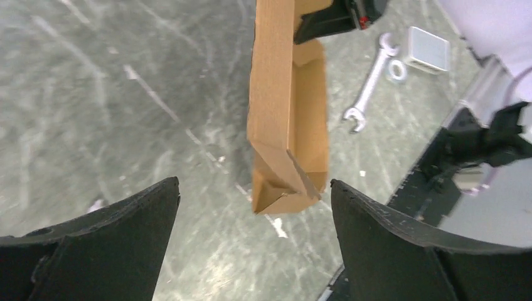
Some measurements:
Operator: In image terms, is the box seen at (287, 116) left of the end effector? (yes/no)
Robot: no
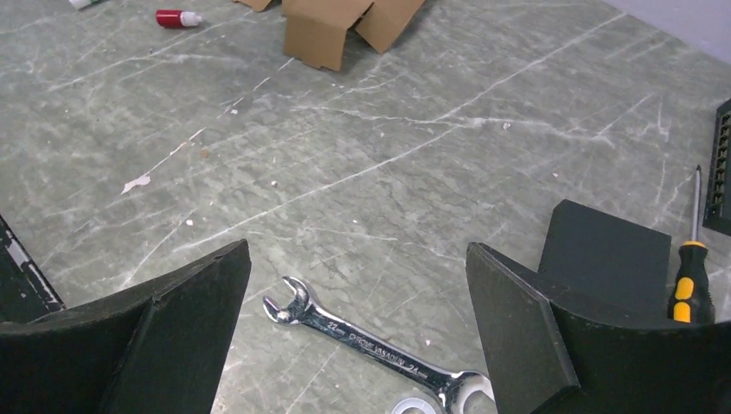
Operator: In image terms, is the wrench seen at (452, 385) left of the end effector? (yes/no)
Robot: no
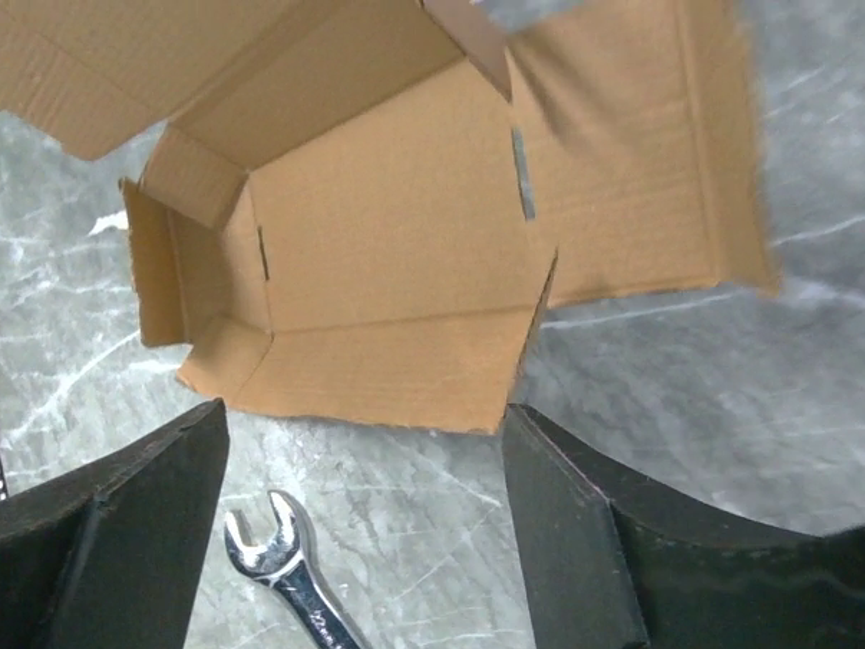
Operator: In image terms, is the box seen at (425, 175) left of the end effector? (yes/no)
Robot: no
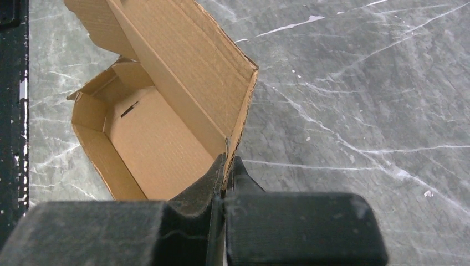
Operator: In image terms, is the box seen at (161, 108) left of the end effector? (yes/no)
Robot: yes
